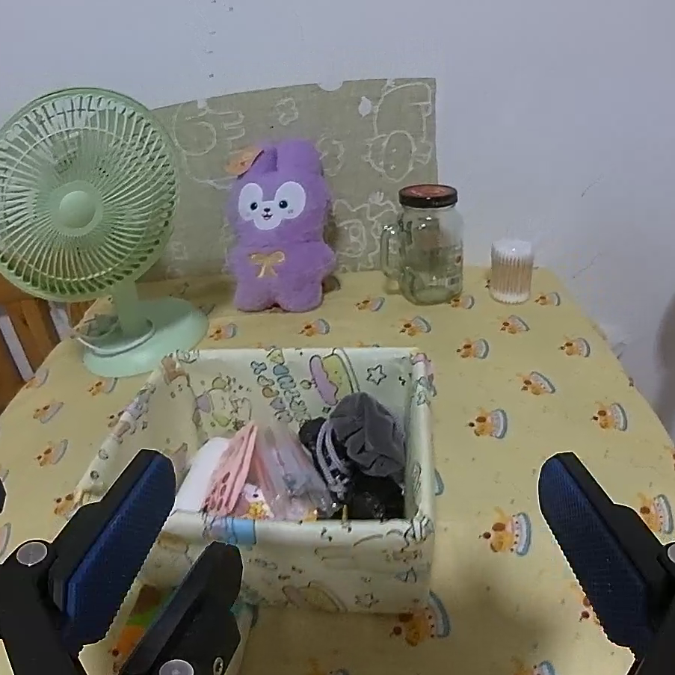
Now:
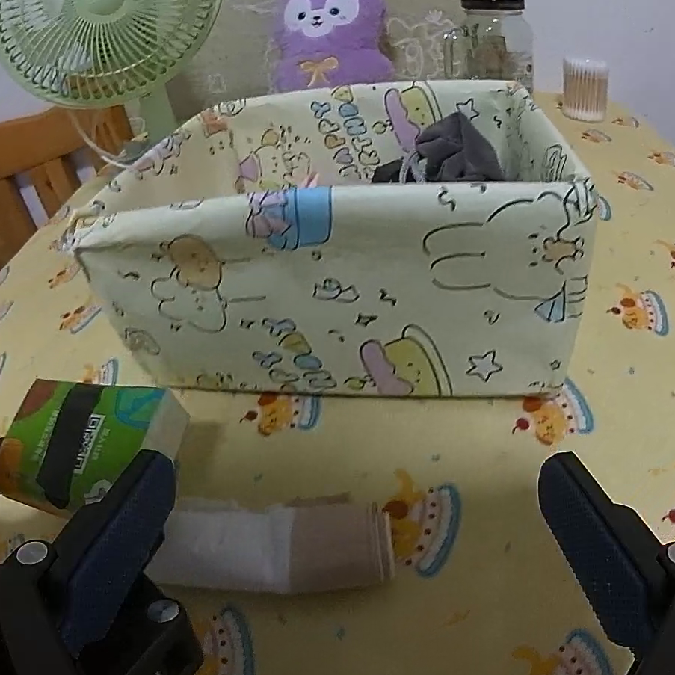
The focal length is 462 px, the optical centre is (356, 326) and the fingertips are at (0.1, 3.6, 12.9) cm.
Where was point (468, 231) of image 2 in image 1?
[341, 548]
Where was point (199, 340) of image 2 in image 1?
[175, 573]
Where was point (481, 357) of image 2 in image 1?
[363, 596]
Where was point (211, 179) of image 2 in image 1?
[174, 419]
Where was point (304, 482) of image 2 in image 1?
[247, 673]
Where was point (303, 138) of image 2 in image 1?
[245, 387]
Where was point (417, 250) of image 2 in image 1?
[311, 553]
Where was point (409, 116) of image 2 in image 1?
[329, 378]
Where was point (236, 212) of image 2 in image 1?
[196, 526]
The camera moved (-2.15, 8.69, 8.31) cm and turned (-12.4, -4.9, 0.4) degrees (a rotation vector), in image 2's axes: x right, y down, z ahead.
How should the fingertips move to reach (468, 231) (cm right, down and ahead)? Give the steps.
Match in image 1: (341, 548)
Lens distortion: too large to triangulate
Depth ~ 13.1 cm
Right of the camera ~ 3.3 cm
Down from the camera ~ -2.8 cm
Offset = (right, down, depth) - fingertips = (3.3, -2.8, 13.1) - (0.1, 3.6, 12.9) = (3.2, -6.4, 0.2) cm
Would the fingertips close on that exact spot? no
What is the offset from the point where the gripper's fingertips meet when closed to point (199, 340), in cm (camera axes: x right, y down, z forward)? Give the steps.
Match in image 1: (175, 573)
Lens distortion: too large to triangulate
Depth ~ 17.9 cm
Right of the camera ~ -6.3 cm
Down from the camera ~ 0.6 cm
Offset = (right, down, depth) - fingertips = (-6.3, 0.6, 17.9) - (0.1, 3.6, 12.9) = (-6.4, -3.0, 5.0) cm
Would the fingertips close on that exact spot? no
